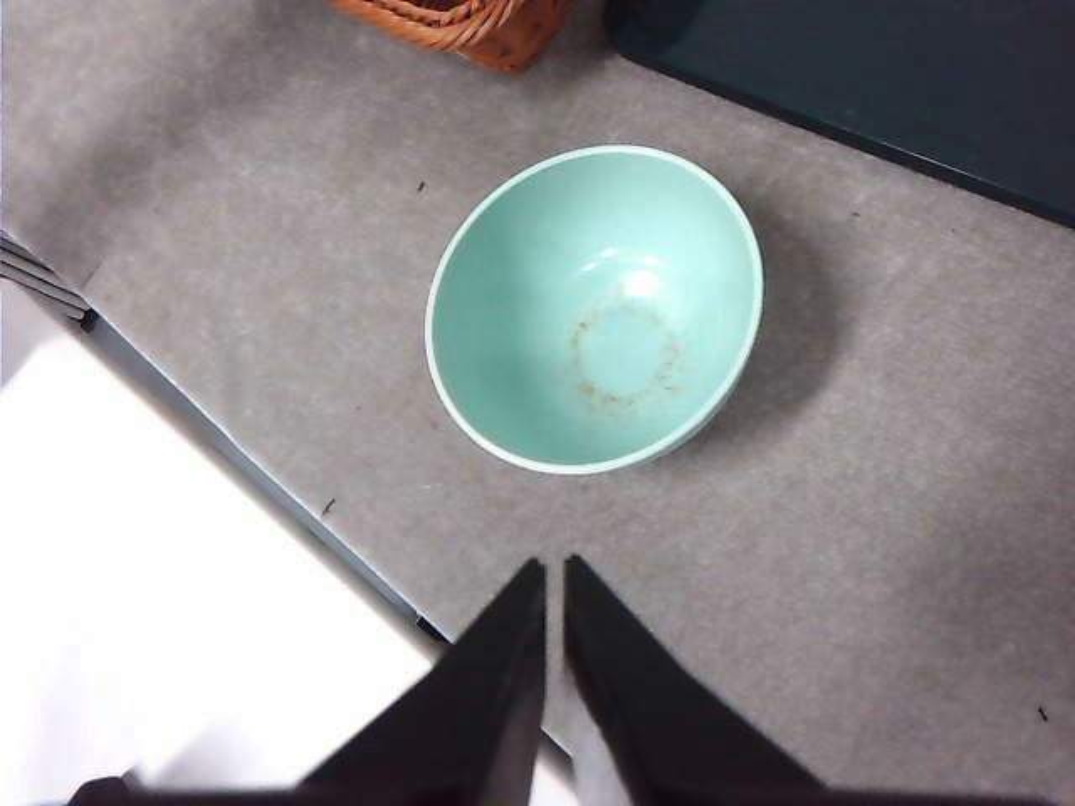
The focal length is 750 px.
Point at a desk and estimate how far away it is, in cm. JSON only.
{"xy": [874, 554], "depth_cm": 25.6}
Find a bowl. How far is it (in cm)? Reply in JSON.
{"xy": [593, 308], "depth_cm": 31.4}
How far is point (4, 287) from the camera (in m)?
0.46
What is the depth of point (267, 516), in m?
0.35
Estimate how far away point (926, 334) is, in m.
0.27
